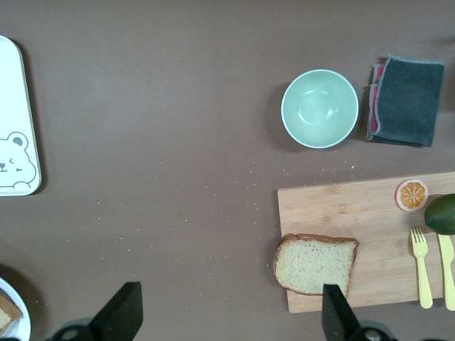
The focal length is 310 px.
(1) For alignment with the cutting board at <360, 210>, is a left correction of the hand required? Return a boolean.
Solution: false
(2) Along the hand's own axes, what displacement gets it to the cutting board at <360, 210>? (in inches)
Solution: right: 7.9 inches; down: 1.5 inches; forward: 14.8 inches
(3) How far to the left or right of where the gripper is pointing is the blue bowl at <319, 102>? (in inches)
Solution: right: 4.8 inches
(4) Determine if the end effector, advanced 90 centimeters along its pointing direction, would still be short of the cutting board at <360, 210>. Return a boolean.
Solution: false
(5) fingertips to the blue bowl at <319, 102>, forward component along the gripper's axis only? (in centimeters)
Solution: about 36.3 centimeters
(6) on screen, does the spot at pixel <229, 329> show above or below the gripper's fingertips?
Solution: below
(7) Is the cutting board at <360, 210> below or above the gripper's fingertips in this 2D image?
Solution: above
